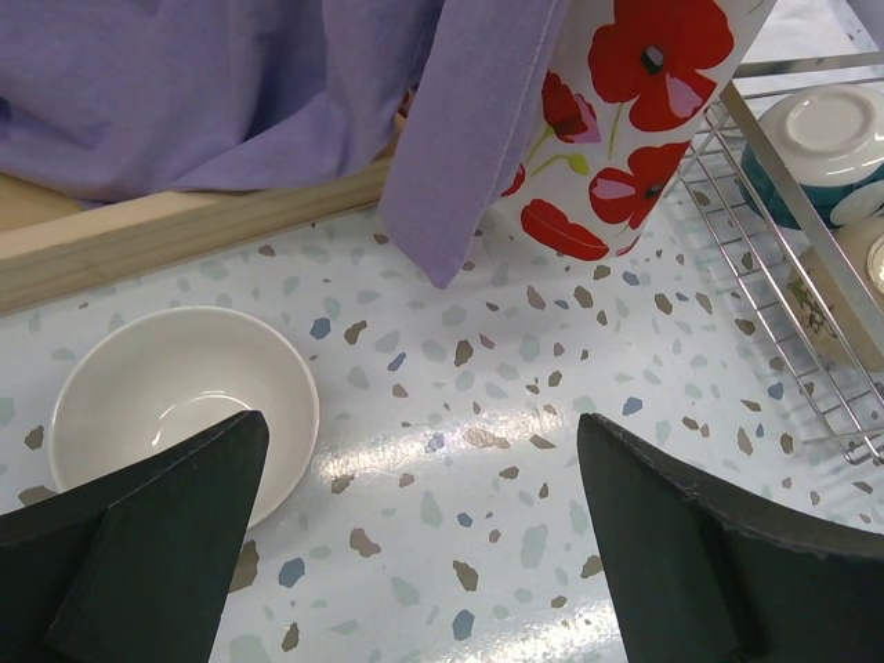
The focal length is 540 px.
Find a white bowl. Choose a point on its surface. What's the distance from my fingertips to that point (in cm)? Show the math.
Where the fingertips would meet: at (421, 425), depth ≈ 14.8 cm
White bowl: at (178, 401), depth ≈ 30.4 cm
Forward = object depth − fingertip depth = 30.4 − 14.8 = 15.6 cm
Right of the fingertips ≈ -14.6 cm
Down from the fingertips ≈ 1.3 cm
Distance = √(forward² + right² + down²) = √(15.6² + (-14.6)² + 1.3²) = 21.4 cm
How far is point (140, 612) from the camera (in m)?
0.086
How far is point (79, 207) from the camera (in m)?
0.330
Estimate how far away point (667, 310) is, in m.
0.427
